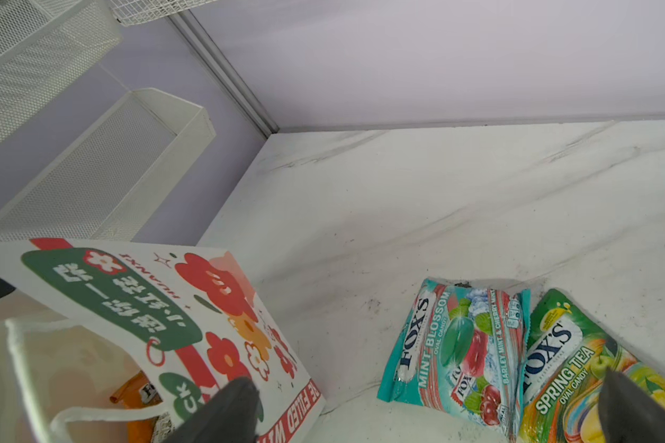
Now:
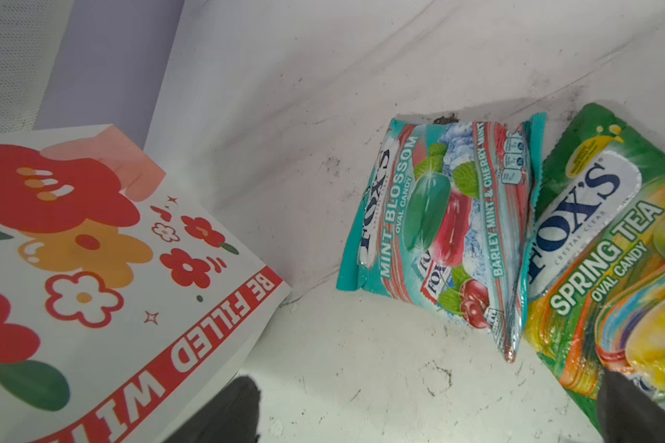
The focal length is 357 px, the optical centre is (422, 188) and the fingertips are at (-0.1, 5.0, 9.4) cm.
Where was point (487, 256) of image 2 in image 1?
[499, 371]
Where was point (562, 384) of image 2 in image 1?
out of view
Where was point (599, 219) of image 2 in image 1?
[561, 355]
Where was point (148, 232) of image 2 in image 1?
[264, 329]
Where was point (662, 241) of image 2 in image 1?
[595, 369]
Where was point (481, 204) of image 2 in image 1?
[494, 338]
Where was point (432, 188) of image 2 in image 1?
[462, 326]
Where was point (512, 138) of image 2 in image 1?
[513, 301]
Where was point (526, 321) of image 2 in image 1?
[521, 418]
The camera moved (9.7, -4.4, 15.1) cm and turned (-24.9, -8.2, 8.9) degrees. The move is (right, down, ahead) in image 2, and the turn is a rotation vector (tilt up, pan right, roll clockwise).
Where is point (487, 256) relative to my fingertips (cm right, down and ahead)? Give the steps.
Same point in image 1: (499, 371)
Lens distortion: small
Without the rotation = (499, 371) rotated by (24.9, 8.2, -8.9) degrees = (558, 190)
Shift in x = 558 - 487 = 71 px
Pixels from centre = 558 - 422 = 136 px
Depth = (focal length * move right - pixels from centre * move ahead) / shift = (357 * 9.7 - 136 * 15.1) / 71 = (3462.9 - 2053.6) / 71 = 1409.3 / 71 = 19.8 cm
Right of the camera ≈ 3.6 cm
Down from the camera ≈ 3.6 cm
Offset = (right, down, depth) - fingertips = (3.6, 3.6, 19.8) - (-0.1, 5.0, 9.4) = (3.7, -1.4, 10.4) cm
Is that point where the fingertips would close? no
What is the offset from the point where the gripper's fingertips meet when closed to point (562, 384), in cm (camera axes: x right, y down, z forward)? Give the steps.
Same point in image 1: out of view, so can't triangulate
Depth ≈ 19.2 cm
Right of the camera ≈ 7.5 cm
Down from the camera ≈ 9.9 cm
Offset = (right, down, depth) - fingertips = (7.5, 9.9, 19.2) - (-0.1, 5.0, 9.4) = (7.6, 4.9, 9.8) cm
Is that point where the fingertips would close? no
